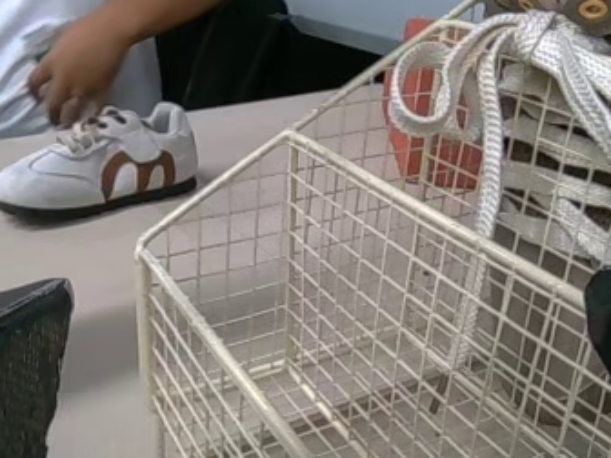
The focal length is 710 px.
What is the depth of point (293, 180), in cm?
27.0
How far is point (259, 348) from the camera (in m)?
0.372
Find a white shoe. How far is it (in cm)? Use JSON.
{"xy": [119, 159], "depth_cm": 51.2}
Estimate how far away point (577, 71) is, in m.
0.208
